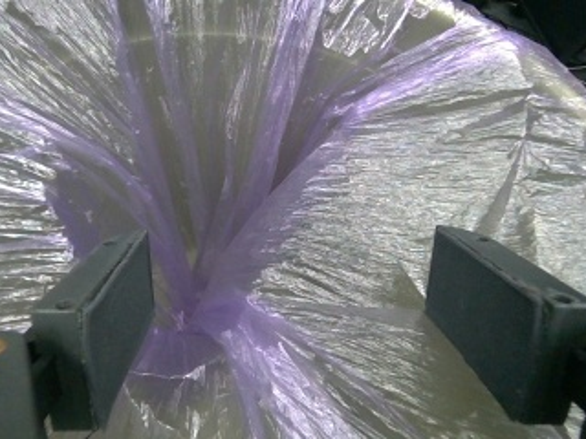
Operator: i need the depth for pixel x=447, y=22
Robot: 13.5 centimeters
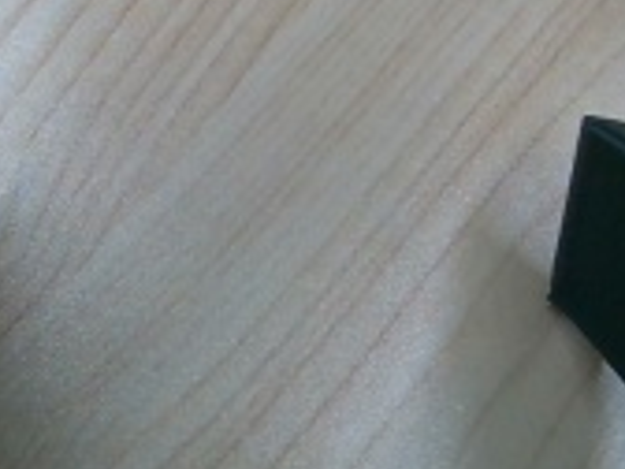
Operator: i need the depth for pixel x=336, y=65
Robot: 11.7 centimeters
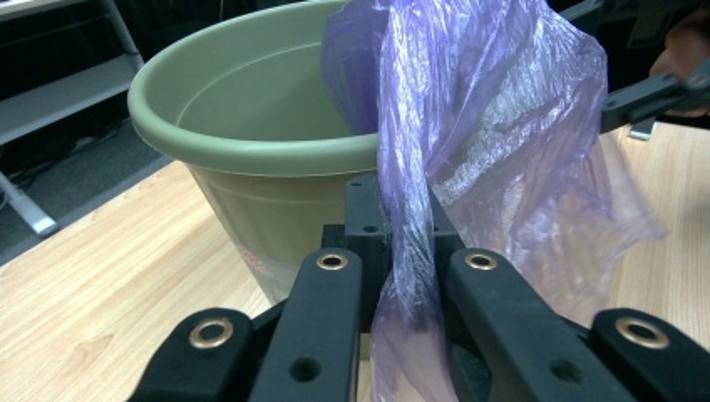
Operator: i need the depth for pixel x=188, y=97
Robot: 22.6 centimeters
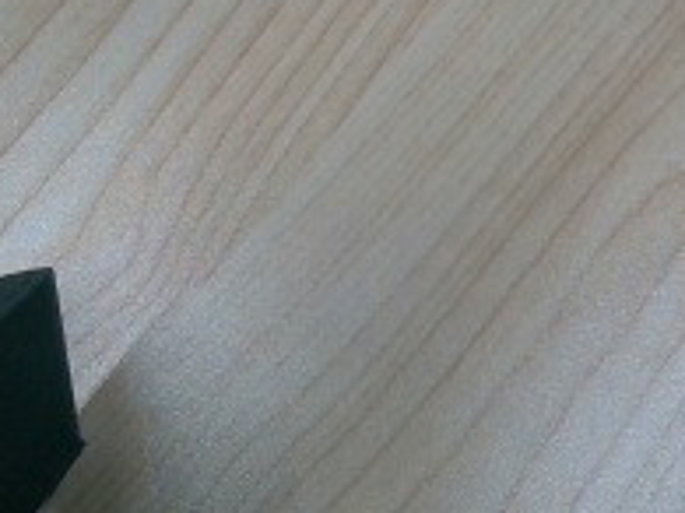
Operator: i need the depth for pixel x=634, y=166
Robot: 11.2 centimeters
